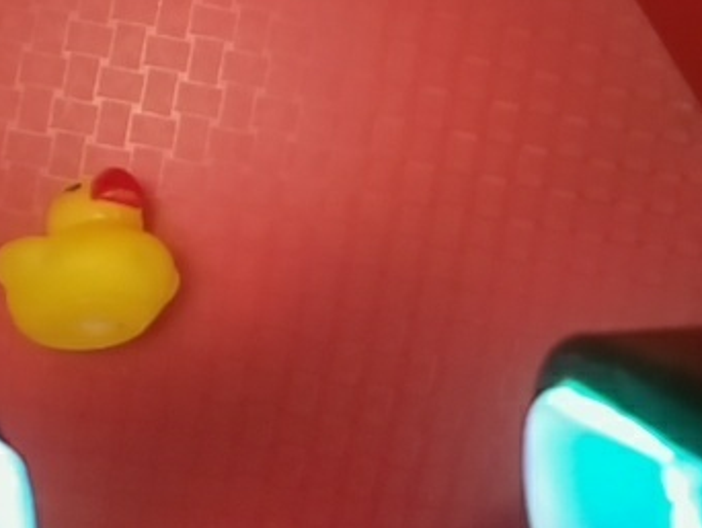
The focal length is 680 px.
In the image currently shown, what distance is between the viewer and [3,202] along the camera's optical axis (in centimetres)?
13.7

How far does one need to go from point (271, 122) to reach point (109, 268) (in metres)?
0.047

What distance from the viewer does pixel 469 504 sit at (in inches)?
6.39

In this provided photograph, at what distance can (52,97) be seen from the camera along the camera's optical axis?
13.7 cm

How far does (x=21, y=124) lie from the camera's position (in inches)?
5.38

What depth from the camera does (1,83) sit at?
135 mm

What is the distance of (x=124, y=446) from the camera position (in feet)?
0.483

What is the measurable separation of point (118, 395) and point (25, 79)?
0.234ft

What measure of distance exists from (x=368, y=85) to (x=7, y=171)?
3.18 inches

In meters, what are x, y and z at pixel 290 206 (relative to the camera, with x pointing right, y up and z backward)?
(-0.013, 0.012, -0.149)

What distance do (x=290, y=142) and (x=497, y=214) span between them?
0.164ft

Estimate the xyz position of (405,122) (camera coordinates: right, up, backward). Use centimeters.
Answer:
(1.2, 3.2, -15.2)

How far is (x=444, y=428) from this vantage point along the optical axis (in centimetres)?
16.0

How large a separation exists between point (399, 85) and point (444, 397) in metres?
0.071

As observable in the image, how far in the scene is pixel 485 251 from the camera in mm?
158

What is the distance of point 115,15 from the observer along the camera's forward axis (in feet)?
0.452

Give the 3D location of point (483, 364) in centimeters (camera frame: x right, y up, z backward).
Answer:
(3.0, -2.3, -16.0)

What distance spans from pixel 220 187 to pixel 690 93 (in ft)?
0.373
